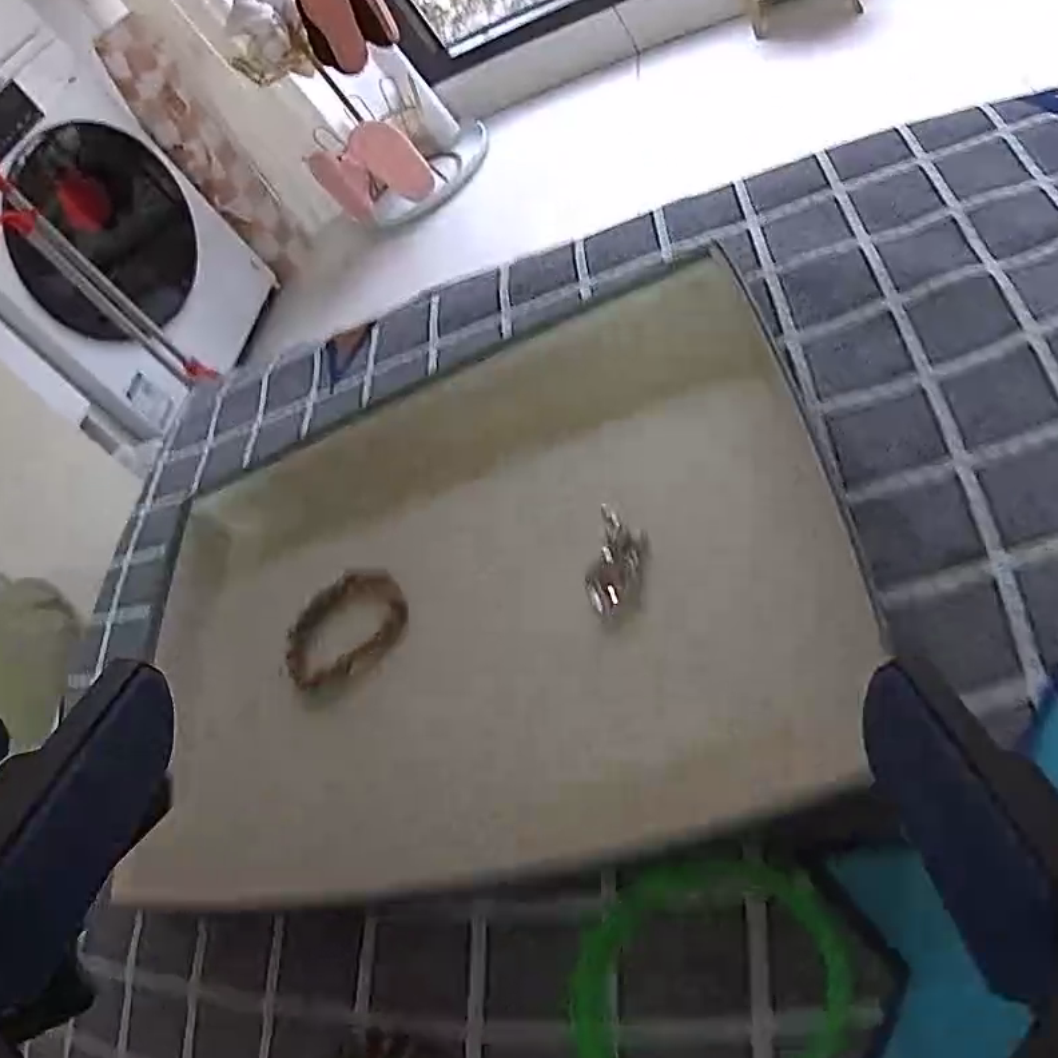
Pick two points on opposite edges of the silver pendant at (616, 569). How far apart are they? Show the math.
Physical size ≈ 3.4 cm
Edges: (605, 620), (627, 525)
Apparent size = sqrt((627 - 605)^2 + (620 - 525)^2) = 98 px
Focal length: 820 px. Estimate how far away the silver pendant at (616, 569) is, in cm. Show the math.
Depth = focal length * physical size / apparent size = 820 * 3.4 / 98 = 28.4 cm
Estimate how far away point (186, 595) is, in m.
0.374
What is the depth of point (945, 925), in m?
0.158
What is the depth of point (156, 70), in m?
1.600
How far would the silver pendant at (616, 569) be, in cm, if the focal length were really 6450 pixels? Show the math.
Depth = focal length * physical size / apparent size = 6450 * 3.4 / 98 = 223.8 cm
